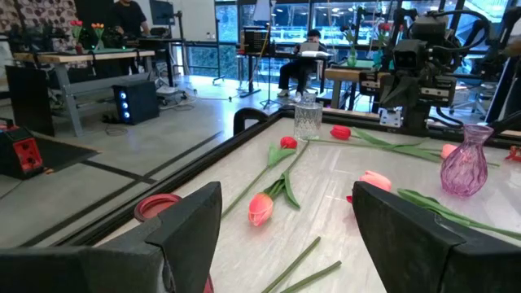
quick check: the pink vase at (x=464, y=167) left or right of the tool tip right
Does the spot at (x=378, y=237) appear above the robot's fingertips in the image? no
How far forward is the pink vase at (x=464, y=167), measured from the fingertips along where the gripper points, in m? 0.271 m
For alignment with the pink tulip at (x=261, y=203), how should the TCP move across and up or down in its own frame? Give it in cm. 1.3 cm to the left / 12.9 cm down
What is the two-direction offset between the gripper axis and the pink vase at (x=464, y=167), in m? 0.297 m to the right / 0.107 m down
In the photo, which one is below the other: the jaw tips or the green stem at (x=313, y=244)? the green stem at (x=313, y=244)
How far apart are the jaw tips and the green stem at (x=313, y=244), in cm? 23.2 cm
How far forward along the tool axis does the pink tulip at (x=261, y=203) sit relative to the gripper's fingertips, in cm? 20.2 cm
